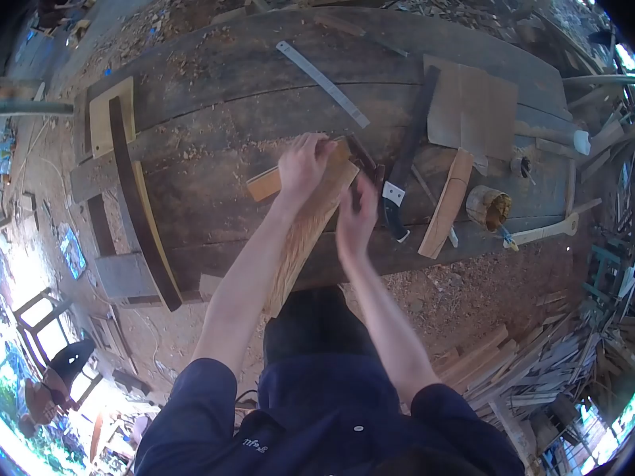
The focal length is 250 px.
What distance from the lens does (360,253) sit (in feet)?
1.459

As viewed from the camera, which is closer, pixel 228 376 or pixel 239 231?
pixel 228 376

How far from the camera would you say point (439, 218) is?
2.094 ft

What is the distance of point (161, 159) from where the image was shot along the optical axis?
540mm

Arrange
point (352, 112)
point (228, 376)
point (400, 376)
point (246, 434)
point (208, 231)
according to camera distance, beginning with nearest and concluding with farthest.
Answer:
1. point (246, 434)
2. point (228, 376)
3. point (400, 376)
4. point (352, 112)
5. point (208, 231)

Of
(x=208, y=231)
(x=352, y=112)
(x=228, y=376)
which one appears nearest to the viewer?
(x=228, y=376)

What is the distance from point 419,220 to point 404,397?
0.471 m

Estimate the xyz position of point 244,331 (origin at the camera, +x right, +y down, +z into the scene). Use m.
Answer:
(-0.110, 0.142, 0.339)

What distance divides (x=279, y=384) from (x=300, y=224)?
37.6 cm

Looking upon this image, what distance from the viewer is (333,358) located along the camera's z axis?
1.713 feet

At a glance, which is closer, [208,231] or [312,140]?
[312,140]

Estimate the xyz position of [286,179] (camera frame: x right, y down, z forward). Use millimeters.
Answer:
(-58, -111, 452)

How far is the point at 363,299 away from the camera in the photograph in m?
0.447

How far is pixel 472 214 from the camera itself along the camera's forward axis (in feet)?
2.037

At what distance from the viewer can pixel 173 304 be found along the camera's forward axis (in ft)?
1.976

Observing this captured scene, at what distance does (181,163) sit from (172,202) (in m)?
0.110

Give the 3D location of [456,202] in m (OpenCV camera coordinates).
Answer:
(0.400, -0.105, 0.619)

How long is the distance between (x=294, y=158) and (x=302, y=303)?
425 mm

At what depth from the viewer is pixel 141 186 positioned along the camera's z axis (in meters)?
0.534

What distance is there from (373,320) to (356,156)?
390 millimetres

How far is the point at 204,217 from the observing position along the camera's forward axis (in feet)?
1.971

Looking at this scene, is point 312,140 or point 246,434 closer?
point 246,434

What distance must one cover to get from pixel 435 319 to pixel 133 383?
2.758 meters
